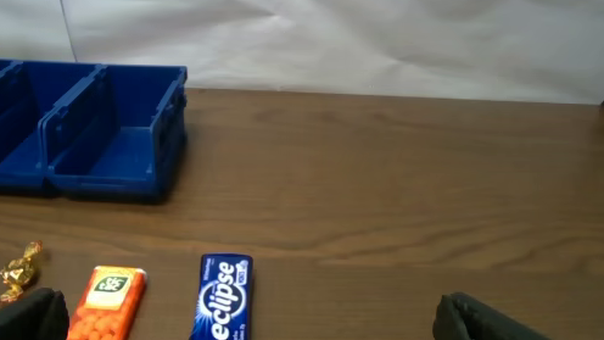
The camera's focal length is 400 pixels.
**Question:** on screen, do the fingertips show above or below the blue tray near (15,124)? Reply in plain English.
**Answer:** In the camera image, the fingertips are below the blue tray near (15,124).

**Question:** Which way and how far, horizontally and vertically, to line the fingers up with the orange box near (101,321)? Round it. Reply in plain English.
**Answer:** Aligning the claw with the orange box near (101,321) in the gripper frame takes 10 cm left and 14 cm down.

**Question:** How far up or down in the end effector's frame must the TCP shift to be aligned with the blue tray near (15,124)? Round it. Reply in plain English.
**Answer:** The up/down offset of the blue tray near (15,124) from the tool axis, in the gripper's own frame, is 9 cm down.

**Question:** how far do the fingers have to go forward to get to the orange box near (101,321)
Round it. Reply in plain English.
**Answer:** The orange box near (101,321) lies ahead of the gripper tips, along the gripper axis, by 11 cm.

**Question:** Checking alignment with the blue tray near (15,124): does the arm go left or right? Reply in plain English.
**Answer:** To line up with the blue tray, the gripper must shift left.

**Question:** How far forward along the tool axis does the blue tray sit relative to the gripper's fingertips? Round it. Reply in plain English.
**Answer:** The remaining forward travel before the fingers are even with the blue tray is 34 cm.

